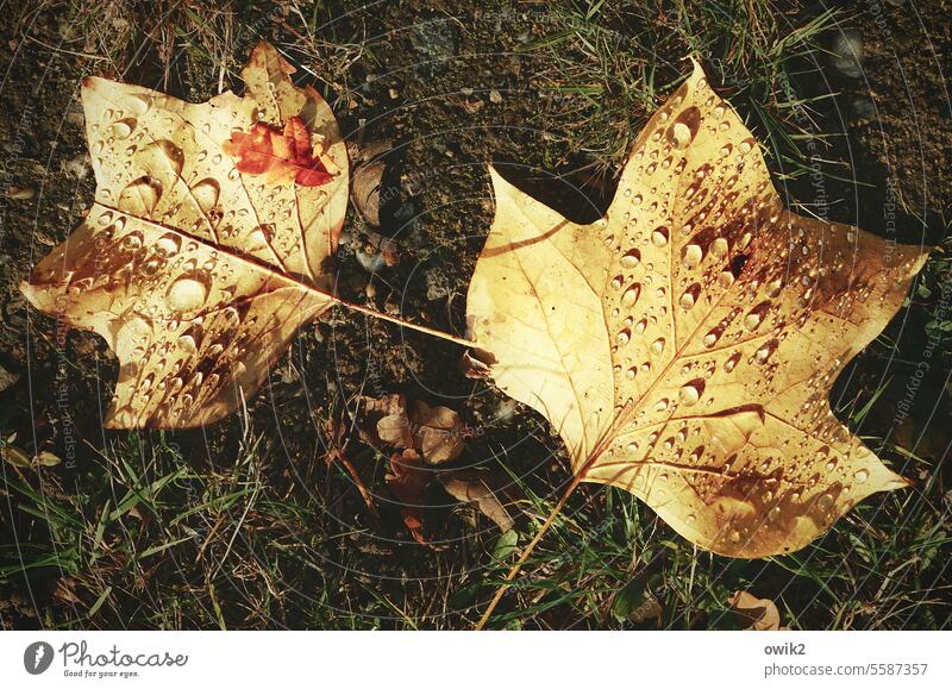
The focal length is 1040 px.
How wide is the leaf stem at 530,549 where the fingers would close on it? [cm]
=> 0.2 centimeters
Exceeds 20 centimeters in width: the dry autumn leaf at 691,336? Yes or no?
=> No
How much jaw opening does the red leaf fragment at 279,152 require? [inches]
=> 0.6 inches
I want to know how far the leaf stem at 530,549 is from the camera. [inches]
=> 10.8 inches
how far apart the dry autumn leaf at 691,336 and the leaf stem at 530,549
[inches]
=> 2.8 inches
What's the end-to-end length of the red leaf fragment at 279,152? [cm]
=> 3.0 centimeters
